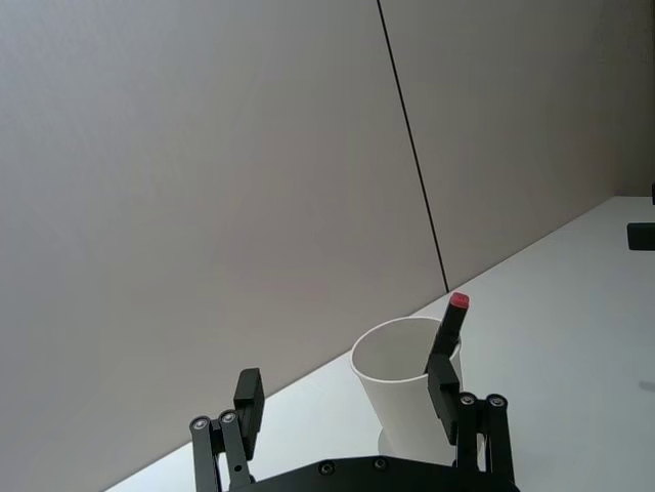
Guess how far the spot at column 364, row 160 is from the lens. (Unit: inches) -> Around 20.6 in.
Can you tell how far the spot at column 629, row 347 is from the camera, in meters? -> Around 0.402 m.
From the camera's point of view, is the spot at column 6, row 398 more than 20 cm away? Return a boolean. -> True
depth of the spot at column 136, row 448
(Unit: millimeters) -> Around 441 mm.
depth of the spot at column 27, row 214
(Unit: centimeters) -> Around 36.9 cm.
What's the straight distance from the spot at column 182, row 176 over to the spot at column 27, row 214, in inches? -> Around 5.6 in.
